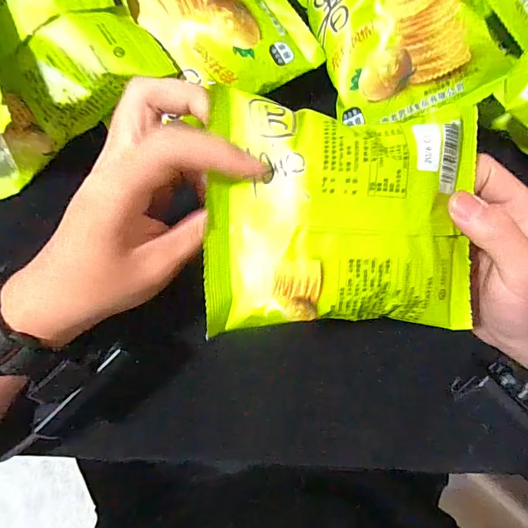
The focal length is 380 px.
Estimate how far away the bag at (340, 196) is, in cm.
19.3
